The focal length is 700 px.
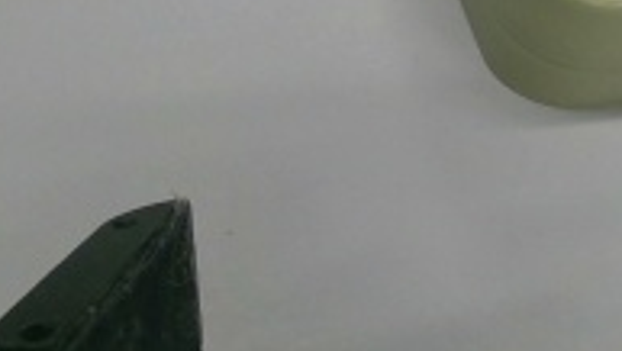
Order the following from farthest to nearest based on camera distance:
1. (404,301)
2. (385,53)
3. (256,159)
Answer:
(385,53)
(256,159)
(404,301)

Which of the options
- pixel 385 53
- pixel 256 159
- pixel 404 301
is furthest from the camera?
pixel 385 53

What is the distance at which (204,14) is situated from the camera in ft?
0.62

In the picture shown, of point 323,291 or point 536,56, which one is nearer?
point 323,291

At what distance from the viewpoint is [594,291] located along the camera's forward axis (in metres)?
0.14

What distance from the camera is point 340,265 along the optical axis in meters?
0.14

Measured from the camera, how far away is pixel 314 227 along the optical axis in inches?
5.92

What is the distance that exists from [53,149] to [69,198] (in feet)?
0.05

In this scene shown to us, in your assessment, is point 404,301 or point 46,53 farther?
point 46,53

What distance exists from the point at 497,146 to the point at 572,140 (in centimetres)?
2.0

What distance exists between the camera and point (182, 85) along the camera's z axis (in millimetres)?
173

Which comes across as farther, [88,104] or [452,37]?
[452,37]

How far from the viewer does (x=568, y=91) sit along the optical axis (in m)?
0.17

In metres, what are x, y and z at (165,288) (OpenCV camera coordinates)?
(-0.018, 0.014, 0.088)

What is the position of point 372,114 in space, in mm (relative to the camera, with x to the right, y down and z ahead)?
(15, -15, 171)

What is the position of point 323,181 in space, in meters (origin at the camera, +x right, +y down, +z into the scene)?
(0.003, 0.002, 0.158)

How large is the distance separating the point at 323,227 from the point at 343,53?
0.178ft

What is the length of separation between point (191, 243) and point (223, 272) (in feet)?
0.16

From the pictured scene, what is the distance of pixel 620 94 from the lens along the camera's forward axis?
17.2cm

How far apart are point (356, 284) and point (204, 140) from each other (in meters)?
0.05

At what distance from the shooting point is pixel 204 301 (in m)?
0.14

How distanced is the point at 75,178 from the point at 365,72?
7.4 cm

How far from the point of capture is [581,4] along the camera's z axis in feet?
0.51
